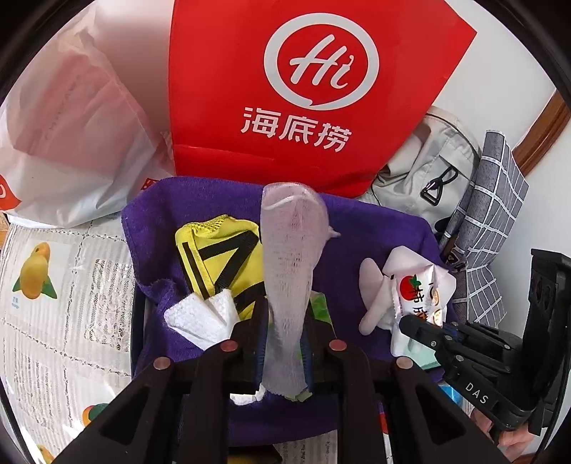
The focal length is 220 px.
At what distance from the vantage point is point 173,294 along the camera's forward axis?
0.147 m

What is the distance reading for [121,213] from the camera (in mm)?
142

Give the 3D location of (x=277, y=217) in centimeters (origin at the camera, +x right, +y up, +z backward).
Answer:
(-0.3, 1.6, -11.3)

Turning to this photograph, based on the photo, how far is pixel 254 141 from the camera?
0.584ft

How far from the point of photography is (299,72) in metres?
0.120

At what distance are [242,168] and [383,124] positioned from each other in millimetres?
143

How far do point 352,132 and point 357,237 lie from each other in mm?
119

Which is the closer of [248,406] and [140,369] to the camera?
[140,369]

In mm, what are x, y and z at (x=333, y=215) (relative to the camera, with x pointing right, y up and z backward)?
(54, 34, -225)

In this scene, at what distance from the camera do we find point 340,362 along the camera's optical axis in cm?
6.9

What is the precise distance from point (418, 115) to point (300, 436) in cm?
28.3

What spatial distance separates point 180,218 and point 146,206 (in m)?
0.034

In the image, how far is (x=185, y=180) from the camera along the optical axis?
0.176 meters

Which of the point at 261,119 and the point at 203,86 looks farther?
the point at 261,119

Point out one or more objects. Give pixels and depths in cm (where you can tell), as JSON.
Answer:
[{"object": "white mesh pouch", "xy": [289, 257]}, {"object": "red paper bag", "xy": [303, 89], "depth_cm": 13.4}, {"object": "white glove", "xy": [371, 300], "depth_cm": 20.0}, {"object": "purple-lined bin", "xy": [200, 211], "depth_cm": 18.4}]

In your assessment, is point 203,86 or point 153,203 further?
point 153,203

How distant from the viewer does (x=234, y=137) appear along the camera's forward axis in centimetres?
17.4

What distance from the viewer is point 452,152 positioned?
196 millimetres
